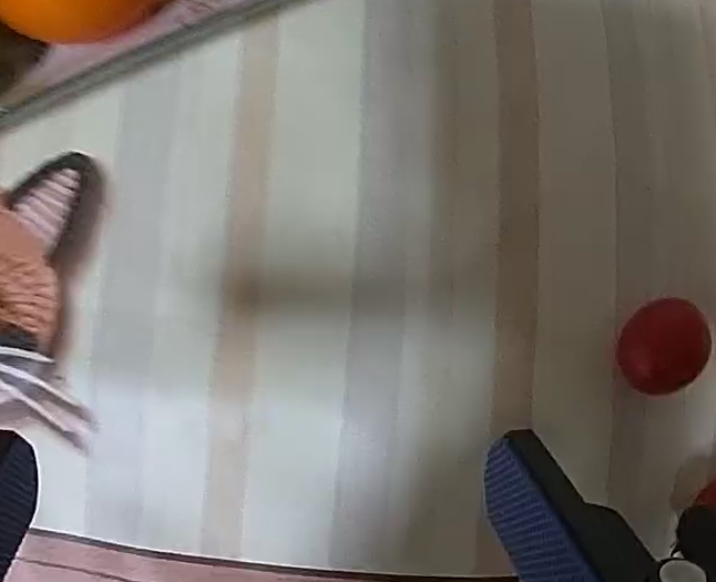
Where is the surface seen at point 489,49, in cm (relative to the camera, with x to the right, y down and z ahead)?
(4.5, -7.9, 21.3)

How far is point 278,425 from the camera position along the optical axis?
0.201 m

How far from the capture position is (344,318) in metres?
0.205

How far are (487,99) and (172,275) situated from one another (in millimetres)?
115

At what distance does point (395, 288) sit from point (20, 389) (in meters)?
0.124

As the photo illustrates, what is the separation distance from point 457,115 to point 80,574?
19.2cm

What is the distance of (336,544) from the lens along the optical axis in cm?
19.9

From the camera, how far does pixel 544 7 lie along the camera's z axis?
0.707 feet

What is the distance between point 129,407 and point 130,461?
0.017 meters

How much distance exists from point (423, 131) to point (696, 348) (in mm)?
109

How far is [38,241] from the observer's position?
0.668 feet

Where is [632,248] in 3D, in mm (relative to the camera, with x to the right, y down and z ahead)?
(90, -13, 209)

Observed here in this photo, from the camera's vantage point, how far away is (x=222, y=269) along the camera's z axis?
0.205 m

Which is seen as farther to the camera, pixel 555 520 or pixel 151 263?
pixel 151 263

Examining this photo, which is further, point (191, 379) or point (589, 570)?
point (191, 379)

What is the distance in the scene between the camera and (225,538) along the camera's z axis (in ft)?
0.648

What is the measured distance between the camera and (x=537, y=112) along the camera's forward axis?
0.212 m

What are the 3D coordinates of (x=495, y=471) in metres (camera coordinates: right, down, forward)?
(0.025, 0.032, 0.118)

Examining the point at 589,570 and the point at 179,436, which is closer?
the point at 589,570

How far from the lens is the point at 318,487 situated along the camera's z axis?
20.0 centimetres
